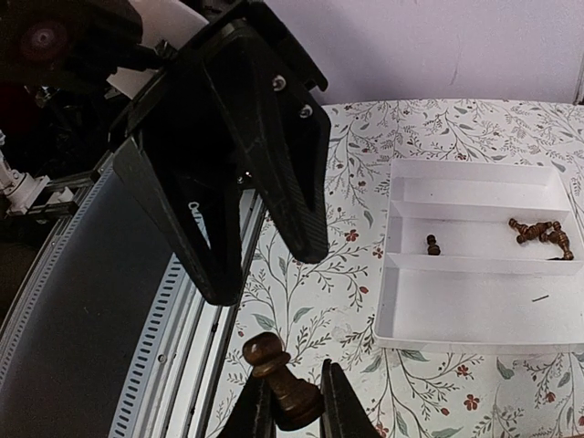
Which has the lower depth value, the spot at pixel 132,256 or the spot at pixel 55,95?
=> the spot at pixel 132,256
Check whether the distance from the camera to the white tray seen at 474,307 is below 180 mm. Return a boolean.
=> false
Find a dark pawn and give the pixel.
=> 278,370
Which of the spot at pixel 498,17 or the spot at pixel 99,405 is the shorter distance from the camera?
=> the spot at pixel 99,405
